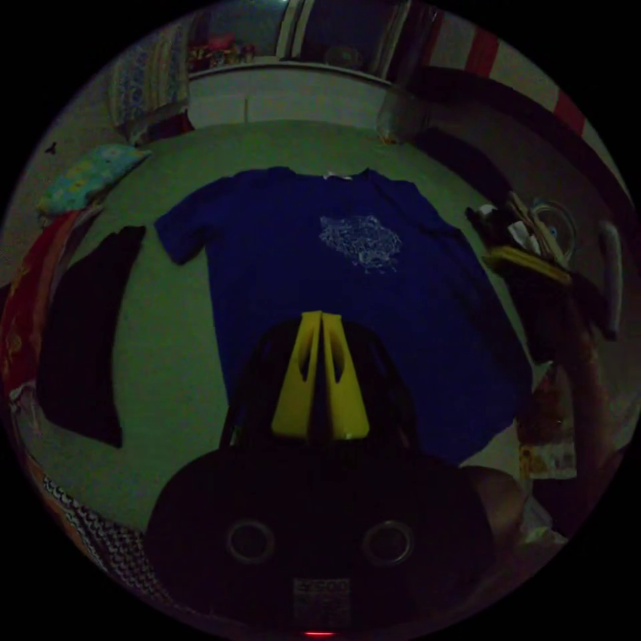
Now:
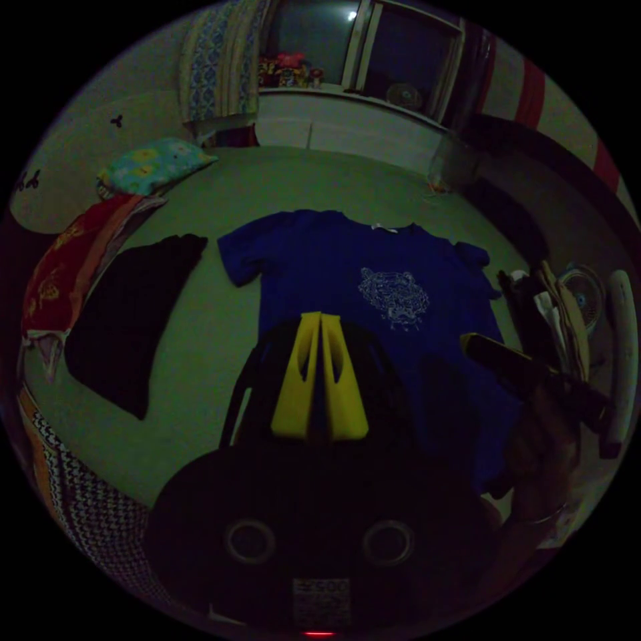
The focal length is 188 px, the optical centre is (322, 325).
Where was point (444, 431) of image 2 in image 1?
[446, 376]
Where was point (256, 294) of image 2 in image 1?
[203, 267]
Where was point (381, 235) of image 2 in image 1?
[335, 184]
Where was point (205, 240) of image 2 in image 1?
[143, 228]
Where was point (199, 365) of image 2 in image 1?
[157, 365]
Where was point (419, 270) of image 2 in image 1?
[383, 213]
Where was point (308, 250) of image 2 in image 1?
[256, 209]
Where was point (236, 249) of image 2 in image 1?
[175, 226]
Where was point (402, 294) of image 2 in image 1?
[370, 237]
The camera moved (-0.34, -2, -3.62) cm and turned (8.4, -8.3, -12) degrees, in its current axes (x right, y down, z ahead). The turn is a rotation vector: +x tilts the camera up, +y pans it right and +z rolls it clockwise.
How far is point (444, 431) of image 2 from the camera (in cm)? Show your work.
Match in image 1: (446, 376)
Lens distortion: too large to triangulate
Depth: about 20.1 cm
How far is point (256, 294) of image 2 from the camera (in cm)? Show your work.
Match in image 1: (203, 267)
Lens distortion: too large to triangulate
Depth: about 26.1 cm
